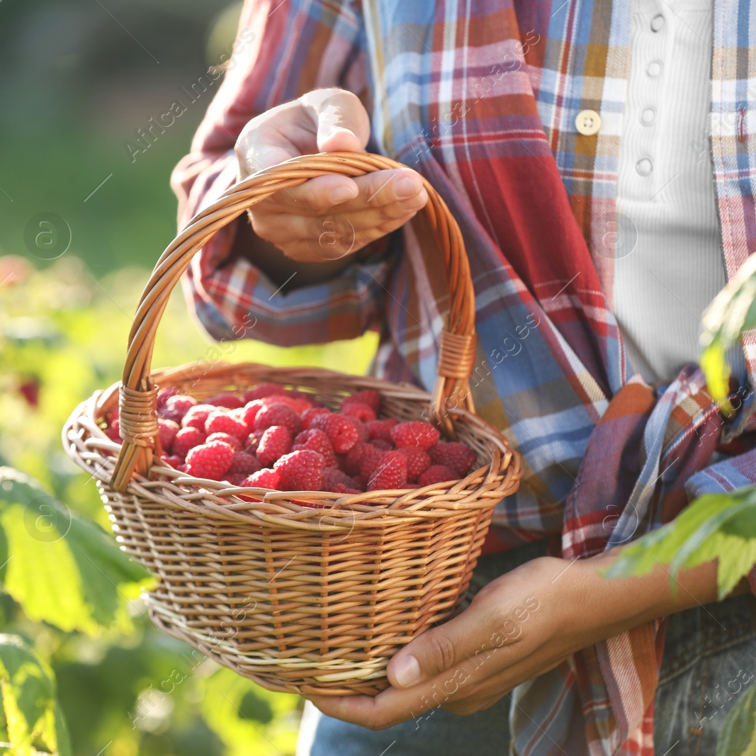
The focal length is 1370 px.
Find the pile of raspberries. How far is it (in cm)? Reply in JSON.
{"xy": [300, 441], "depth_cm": 74.1}
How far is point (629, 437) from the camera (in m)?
0.739
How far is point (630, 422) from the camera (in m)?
0.737
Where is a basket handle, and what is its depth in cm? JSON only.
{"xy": [227, 213], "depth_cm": 66.7}
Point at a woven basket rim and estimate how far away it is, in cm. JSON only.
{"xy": [281, 502], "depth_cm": 66.7}
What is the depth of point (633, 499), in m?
0.725
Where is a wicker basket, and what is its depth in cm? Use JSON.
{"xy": [277, 543], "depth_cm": 66.7}
